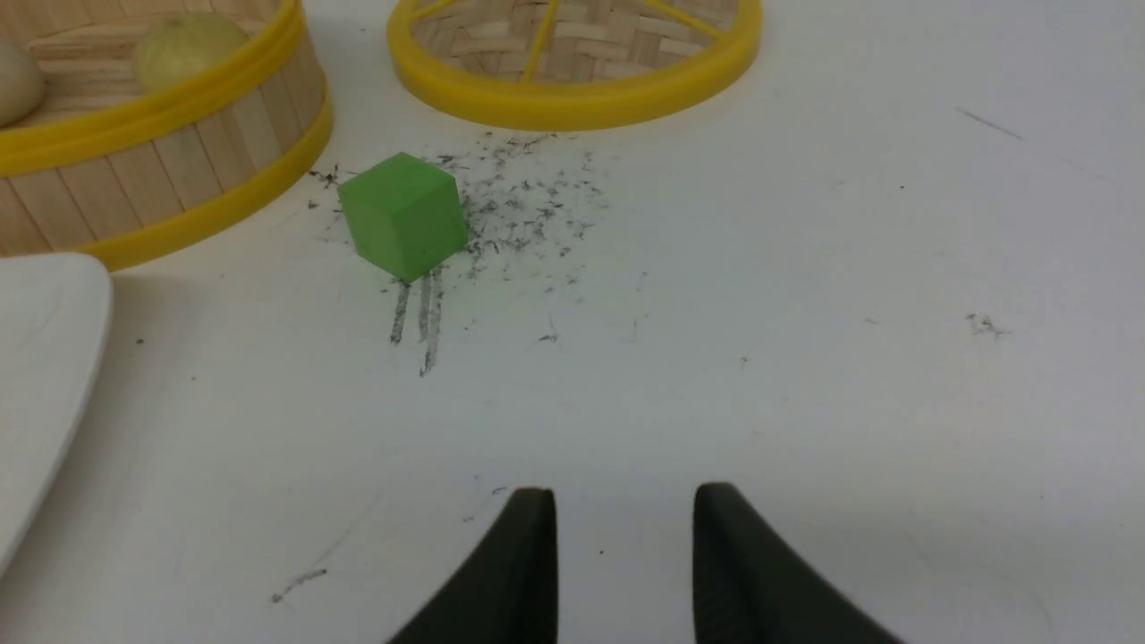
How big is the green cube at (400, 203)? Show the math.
Physical span ~ 4.7 cm
Opposite edges: (380, 163), (432, 268)
Span in the image = sqrt((432 - 380)**2 + (268 - 163)**2) = 117 px
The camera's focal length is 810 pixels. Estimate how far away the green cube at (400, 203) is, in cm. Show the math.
Depth = focal length * physical span / span in the image = 810 * 4.7 / 117 = 32.5 cm
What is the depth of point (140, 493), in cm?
25.8
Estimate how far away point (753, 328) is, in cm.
30.0
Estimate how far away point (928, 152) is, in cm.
38.1
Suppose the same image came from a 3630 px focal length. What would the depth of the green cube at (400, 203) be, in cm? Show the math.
Depth = focal length * physical span / span in the image = 3630 * 4.7 / 117 = 145.8 cm
